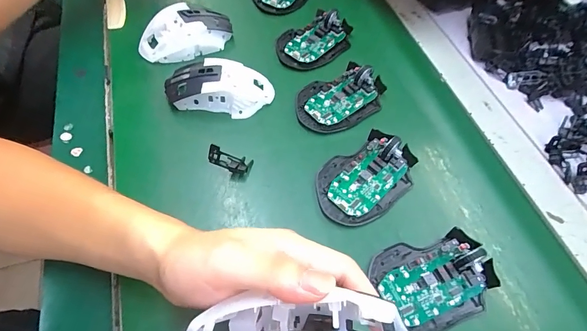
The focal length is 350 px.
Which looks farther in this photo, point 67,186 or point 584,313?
point 584,313

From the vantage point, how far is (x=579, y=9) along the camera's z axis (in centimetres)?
49.5

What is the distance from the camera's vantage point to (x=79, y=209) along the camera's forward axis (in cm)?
23.5

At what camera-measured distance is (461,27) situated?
499mm

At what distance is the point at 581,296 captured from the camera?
301mm

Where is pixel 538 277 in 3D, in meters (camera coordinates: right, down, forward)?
(0.218, 0.099, 0.308)

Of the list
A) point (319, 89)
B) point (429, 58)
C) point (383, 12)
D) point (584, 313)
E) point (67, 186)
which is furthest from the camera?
point (383, 12)

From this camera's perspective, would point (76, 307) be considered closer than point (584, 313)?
Yes

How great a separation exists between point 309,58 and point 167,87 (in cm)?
17.5

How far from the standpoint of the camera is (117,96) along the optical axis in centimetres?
40.5

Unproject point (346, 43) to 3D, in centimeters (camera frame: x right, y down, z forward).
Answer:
(7.0, -16.3, 46.0)

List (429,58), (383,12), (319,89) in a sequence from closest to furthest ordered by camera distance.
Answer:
1. (319,89)
2. (429,58)
3. (383,12)

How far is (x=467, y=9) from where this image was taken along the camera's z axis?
52.3cm

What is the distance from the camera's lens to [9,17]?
390 mm

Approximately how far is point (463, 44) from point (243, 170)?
1.182ft

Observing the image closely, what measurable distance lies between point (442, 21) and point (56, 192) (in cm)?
52.2

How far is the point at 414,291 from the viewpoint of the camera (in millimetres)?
286

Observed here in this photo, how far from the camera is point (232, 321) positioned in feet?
0.620

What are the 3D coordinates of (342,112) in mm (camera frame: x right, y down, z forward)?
(55, -60, 389)

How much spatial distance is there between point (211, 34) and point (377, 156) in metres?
0.253

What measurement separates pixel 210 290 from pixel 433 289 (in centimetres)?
19.7

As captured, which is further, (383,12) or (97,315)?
(383,12)

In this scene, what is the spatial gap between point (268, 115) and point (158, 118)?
12.1cm
